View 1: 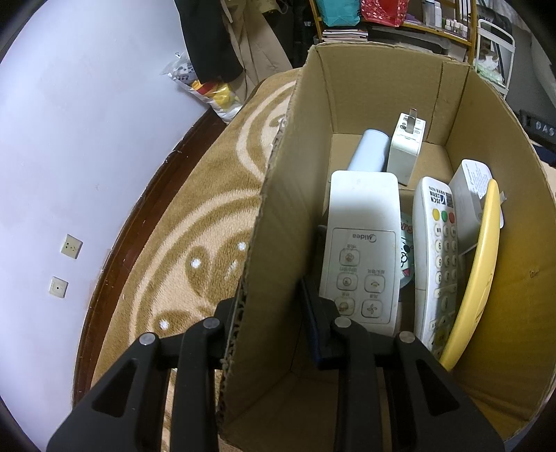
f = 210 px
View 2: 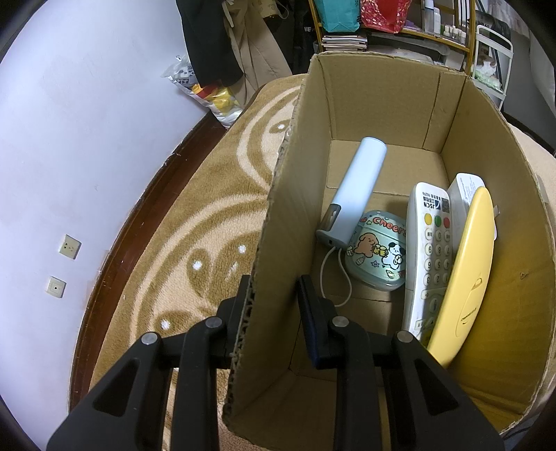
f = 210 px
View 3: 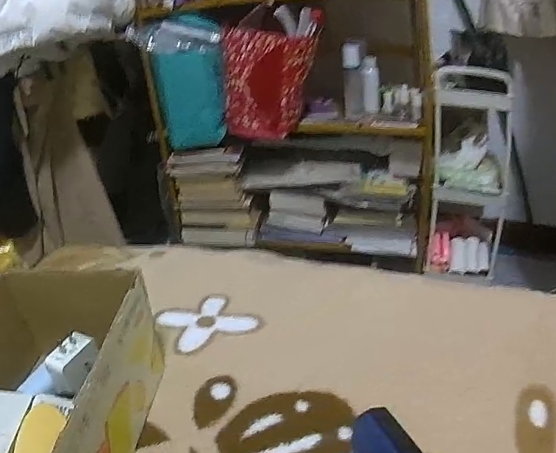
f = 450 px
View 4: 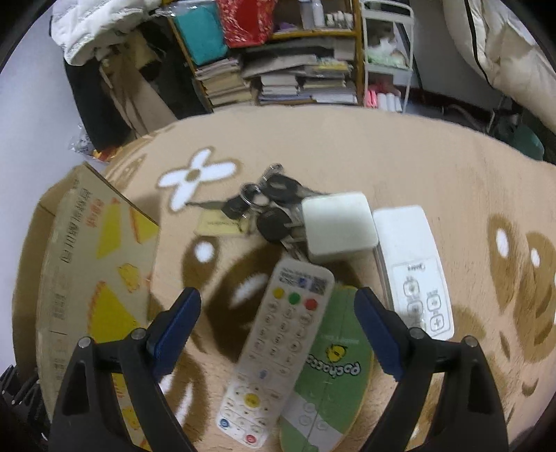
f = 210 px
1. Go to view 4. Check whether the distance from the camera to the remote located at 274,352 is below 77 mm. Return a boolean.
false
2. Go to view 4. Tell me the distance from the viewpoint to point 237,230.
179 mm
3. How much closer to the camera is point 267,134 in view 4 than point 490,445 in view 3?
71 mm
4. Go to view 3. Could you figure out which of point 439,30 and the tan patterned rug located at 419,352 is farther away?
point 439,30
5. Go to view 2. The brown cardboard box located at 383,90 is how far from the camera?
148 mm
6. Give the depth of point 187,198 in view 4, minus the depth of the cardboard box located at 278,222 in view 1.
125 mm
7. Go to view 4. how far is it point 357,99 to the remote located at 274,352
972 mm
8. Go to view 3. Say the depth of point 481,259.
1133 mm
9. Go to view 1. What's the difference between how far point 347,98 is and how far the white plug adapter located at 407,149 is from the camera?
36 mm
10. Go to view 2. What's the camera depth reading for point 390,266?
131 mm
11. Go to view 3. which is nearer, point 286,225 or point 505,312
point 505,312
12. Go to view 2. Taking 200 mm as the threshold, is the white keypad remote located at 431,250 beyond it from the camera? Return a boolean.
false
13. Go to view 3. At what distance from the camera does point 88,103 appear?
1083 mm
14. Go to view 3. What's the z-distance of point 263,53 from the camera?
943 mm
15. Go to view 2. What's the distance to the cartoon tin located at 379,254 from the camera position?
137 mm
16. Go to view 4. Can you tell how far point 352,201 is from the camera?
153 mm
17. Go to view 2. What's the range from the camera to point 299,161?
108 mm
